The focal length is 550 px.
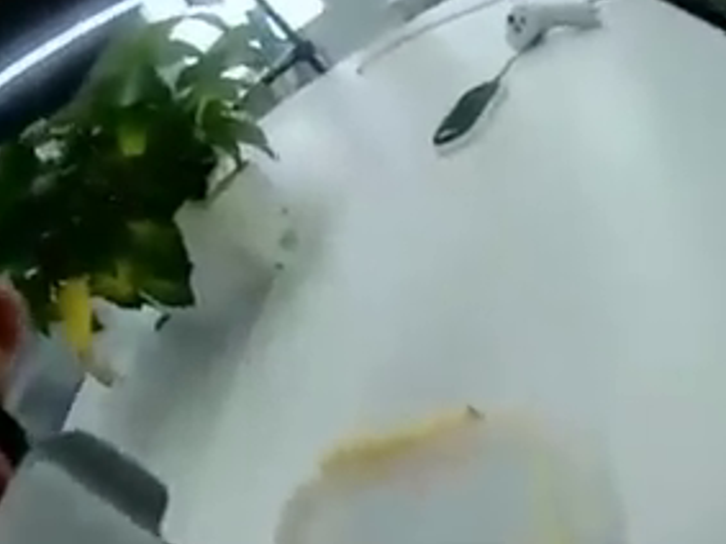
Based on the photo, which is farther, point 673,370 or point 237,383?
point 237,383

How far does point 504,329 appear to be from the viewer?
0.285 metres

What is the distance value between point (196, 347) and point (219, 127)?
24.3 cm

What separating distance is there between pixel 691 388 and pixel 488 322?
0.128 metres

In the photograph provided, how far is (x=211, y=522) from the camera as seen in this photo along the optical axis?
34.5cm

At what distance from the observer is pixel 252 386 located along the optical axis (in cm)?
43.6

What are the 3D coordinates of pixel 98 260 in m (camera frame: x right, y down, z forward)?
(-0.232, -0.025, 0.435)

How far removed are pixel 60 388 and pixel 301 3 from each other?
13.102ft

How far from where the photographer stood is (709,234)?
0.787 ft

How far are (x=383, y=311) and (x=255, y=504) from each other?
156 mm

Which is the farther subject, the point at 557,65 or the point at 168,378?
the point at 168,378

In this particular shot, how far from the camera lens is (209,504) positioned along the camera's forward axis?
1.190 ft

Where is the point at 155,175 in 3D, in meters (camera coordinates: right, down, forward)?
(-0.188, -0.094, 0.458)

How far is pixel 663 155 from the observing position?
313 millimetres

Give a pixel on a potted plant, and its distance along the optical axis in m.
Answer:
(126, 173), 0.441 m

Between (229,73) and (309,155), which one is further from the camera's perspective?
(309,155)

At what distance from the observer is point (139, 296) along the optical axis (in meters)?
0.455

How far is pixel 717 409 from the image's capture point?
0.172 m
